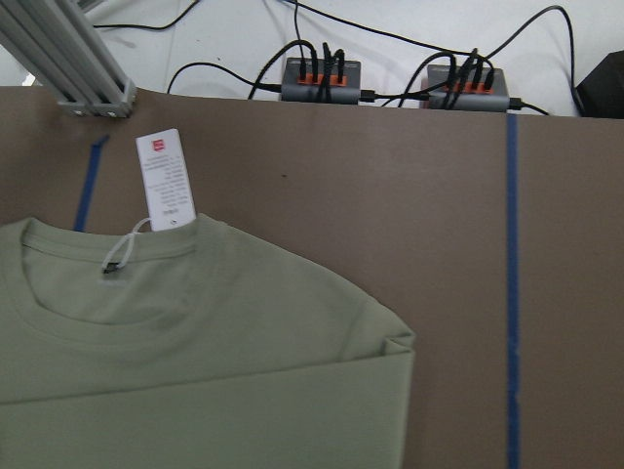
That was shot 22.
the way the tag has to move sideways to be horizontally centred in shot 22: right.
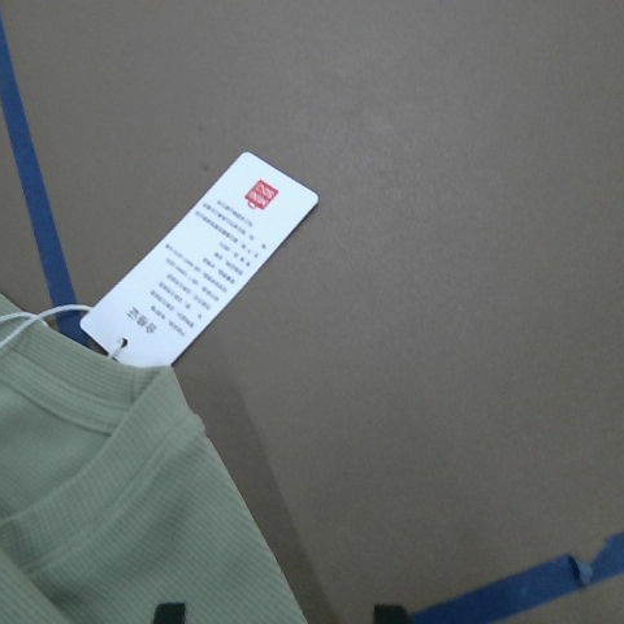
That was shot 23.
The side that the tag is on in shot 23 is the left.
